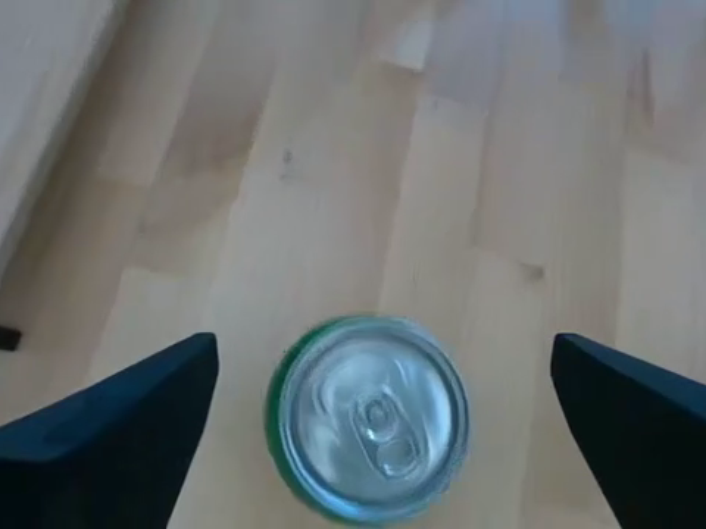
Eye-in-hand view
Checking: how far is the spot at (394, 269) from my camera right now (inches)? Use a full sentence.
Seen from the camera, the spot at (394, 269) lies at a depth of 10.8 inches.
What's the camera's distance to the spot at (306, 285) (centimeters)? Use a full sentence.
Measured from the camera, the spot at (306, 285) is 26.6 centimeters away.
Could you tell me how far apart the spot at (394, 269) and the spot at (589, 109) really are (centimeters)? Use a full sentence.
The distance of the spot at (394, 269) from the spot at (589, 109) is about 17.7 centimeters.
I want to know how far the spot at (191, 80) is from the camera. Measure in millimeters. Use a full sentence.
Measured from the camera, the spot at (191, 80) is 294 millimeters away.
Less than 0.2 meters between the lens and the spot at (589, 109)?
no
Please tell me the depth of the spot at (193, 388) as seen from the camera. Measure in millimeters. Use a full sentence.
The range from the camera to the spot at (193, 388) is 91 millimeters.
